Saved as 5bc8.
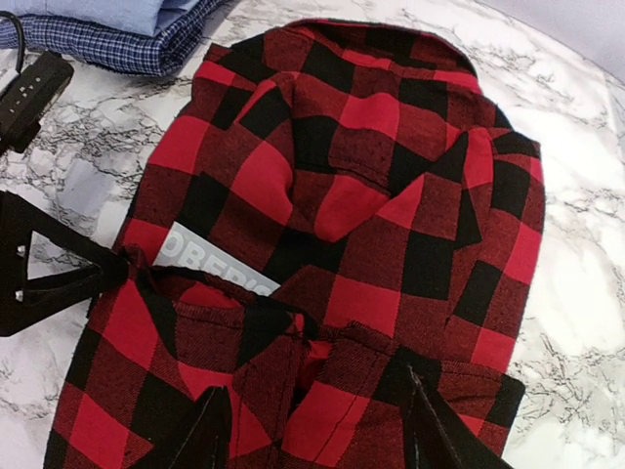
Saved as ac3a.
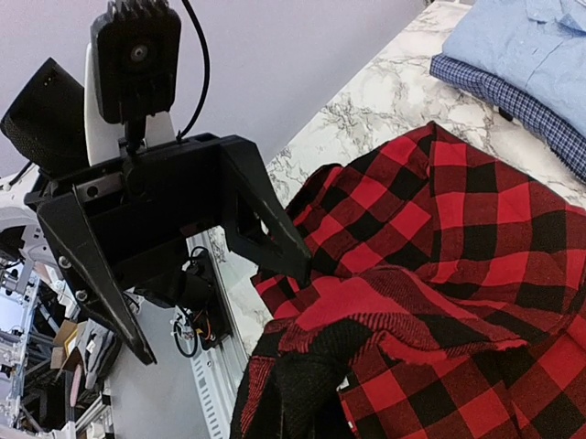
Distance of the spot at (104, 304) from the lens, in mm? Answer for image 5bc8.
Its depth is about 167 mm.
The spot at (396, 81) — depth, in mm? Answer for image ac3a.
Somewhere near 482 mm.
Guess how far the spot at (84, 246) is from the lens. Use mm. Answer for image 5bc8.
The depth is 149 mm.
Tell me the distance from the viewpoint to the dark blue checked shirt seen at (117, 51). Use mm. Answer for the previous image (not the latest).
I'd estimate 205 mm.
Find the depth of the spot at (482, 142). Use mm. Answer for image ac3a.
The spot at (482, 142) sits about 333 mm away.
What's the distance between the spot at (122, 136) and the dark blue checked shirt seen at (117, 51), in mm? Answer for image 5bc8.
Around 68 mm, point to point.
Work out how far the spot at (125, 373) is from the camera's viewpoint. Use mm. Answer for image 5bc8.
Depth: 155 mm.
